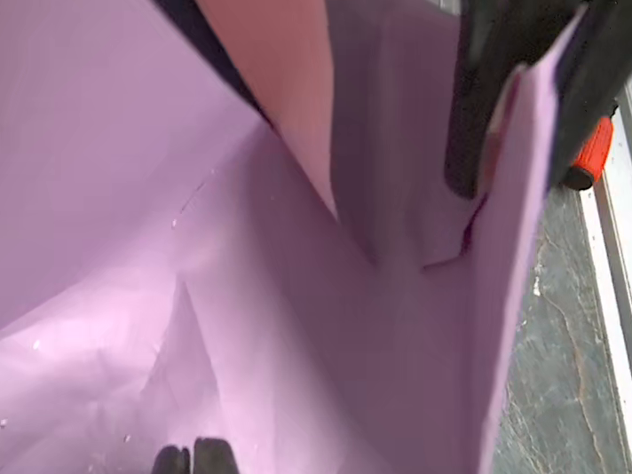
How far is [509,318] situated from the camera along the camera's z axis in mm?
98

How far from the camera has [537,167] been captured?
88mm

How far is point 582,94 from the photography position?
9.2 cm

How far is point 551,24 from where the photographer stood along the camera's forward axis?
8.9 centimetres

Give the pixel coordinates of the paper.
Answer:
(82,195)

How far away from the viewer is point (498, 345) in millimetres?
100

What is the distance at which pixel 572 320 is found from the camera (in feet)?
1.082

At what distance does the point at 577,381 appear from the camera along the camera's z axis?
32.1cm
